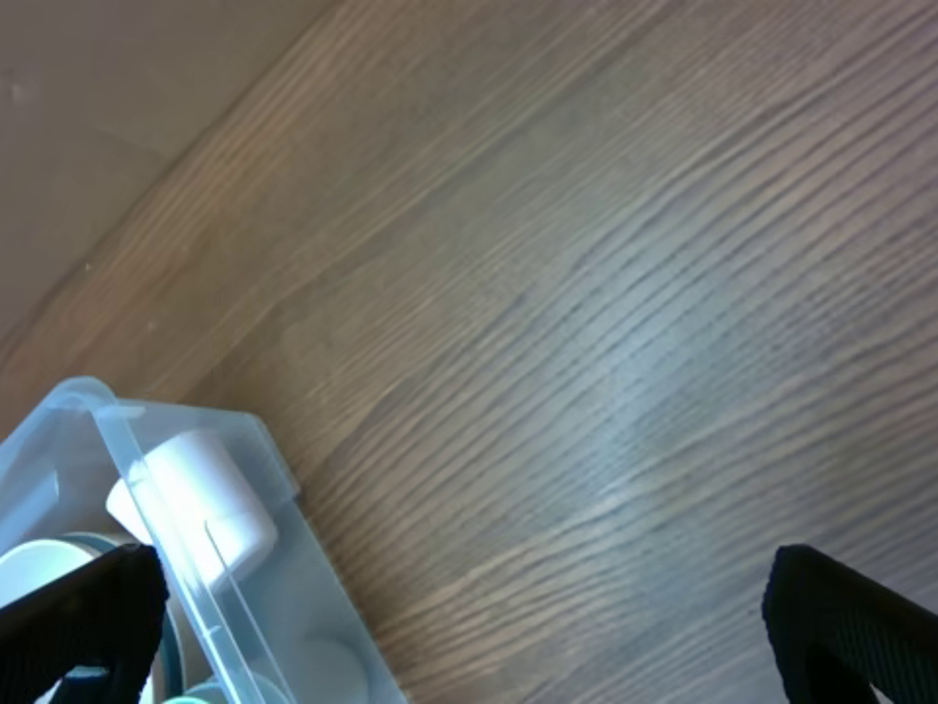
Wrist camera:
right shift needed to reach the container at [34, 491]? (yes/no) -> No.
how far till the fingertips are even with the container at [34, 491]
Measure in centimetres. Reply in plain English. -> Looks like 24.1 centimeters.
